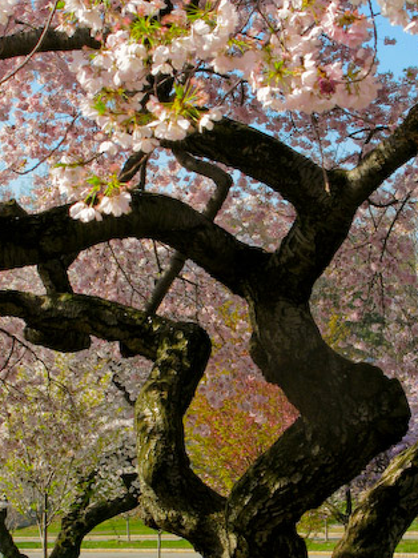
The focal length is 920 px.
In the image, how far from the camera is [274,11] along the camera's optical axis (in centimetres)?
449

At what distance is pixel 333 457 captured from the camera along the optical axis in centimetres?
619

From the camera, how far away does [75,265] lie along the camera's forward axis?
12.2 metres

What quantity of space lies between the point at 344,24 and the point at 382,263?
23.1ft

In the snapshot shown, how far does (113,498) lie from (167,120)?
60.7ft

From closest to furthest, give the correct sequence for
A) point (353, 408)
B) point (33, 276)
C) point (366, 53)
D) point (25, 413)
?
point (366, 53)
point (353, 408)
point (25, 413)
point (33, 276)

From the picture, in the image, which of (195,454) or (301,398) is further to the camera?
(195,454)

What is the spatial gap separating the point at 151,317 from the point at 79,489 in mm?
11771

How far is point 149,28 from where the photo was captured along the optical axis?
13.0 ft

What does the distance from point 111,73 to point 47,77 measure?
257 inches

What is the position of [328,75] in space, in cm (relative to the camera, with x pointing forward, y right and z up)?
(416, 54, 91)

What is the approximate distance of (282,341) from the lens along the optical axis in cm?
661

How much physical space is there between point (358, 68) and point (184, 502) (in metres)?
3.59

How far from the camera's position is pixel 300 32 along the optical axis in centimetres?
421

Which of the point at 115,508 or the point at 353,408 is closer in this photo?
the point at 353,408

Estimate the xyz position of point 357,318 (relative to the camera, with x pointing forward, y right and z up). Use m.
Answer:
(13.82, 2.26, -0.61)

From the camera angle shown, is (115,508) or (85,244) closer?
(85,244)

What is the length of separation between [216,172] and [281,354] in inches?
86.1

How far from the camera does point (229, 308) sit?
12972 millimetres

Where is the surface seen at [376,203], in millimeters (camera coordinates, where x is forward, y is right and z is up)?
(10253, 1873, 847)

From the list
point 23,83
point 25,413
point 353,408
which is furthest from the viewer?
point 25,413

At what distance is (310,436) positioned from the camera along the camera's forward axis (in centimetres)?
629

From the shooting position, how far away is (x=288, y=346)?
659cm
